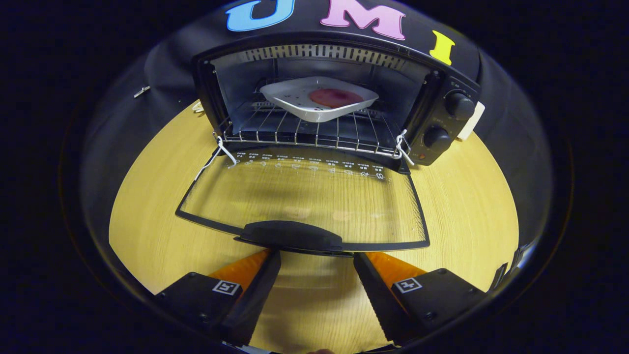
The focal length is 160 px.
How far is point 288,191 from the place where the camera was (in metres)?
0.20

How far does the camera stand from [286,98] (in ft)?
0.61

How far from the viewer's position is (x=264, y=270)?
0.324 feet

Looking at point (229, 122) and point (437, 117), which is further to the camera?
point (229, 122)

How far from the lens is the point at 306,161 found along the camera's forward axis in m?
0.23

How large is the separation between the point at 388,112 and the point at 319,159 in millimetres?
145

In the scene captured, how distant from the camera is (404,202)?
0.648ft

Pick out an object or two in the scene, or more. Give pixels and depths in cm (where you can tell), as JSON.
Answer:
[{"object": "door handle", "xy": [291, 235], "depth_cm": 12.3}, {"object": "wooden table", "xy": [467, 196]}, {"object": "white square plate", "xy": [317, 105], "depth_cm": 17.7}, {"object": "wire rack", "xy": [309, 132]}]

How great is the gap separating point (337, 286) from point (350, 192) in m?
0.13

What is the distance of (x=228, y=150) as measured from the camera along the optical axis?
20.9cm

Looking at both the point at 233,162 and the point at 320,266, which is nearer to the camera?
the point at 320,266

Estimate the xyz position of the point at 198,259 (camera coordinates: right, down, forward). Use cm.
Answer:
(-14.6, 10.6, 13.3)

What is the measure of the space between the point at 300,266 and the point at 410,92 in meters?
0.26

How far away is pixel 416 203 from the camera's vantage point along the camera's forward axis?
0.20 metres

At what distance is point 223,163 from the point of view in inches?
8.67

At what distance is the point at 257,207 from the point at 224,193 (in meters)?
0.06

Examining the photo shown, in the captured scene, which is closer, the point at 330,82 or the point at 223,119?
the point at 223,119

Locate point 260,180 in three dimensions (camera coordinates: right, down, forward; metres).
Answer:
(-0.078, -0.004, 0.206)
